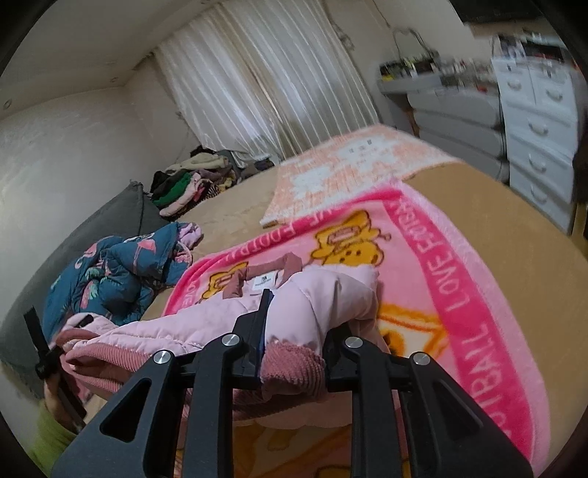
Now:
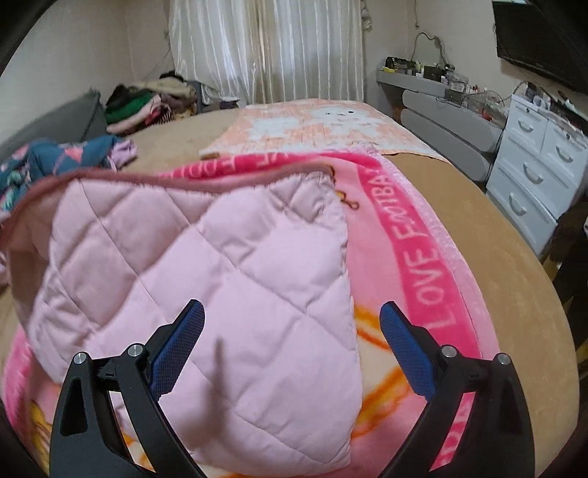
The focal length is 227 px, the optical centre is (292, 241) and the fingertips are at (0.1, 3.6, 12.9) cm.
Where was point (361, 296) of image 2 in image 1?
[399, 302]
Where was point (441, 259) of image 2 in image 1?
[455, 257]
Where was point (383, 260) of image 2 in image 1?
[412, 272]
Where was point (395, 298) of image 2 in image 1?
[423, 295]
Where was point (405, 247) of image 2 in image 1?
[427, 258]
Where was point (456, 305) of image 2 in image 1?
[470, 287]
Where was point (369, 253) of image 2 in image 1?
[402, 270]
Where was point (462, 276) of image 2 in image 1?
[472, 264]
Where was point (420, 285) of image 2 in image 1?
[441, 282]
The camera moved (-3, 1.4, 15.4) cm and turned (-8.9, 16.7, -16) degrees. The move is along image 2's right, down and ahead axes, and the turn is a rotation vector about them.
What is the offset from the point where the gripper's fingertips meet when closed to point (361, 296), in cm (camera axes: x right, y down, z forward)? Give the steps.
Match in image 1: (399, 302)
Lens distortion: too large to triangulate
Depth by eye ≈ 25.7 cm
Right of the camera ≈ 8.3 cm
Down from the camera ≈ 6.6 cm
From the fingertips = (right, down, depth) − fingertips = (8.3, 6.6, 25.7) − (0.1, 3.6, 12.9) = (8.2, 3.0, 12.8) cm
Would closing now pinch that exact spot? no
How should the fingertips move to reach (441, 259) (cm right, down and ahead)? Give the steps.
Match in image 1: (455, 257)
Lens distortion: too large to triangulate
Depth by eye ≈ 27.8 cm
Right of the camera ≈ 21.8 cm
Down from the camera ≈ 2.6 cm
From the fingertips = (right, down, depth) − fingertips = (21.8, 2.6, 27.8) − (0.1, 3.6, 12.9) = (21.7, -1.0, 14.9) cm
Would closing now pinch that exact spot? no
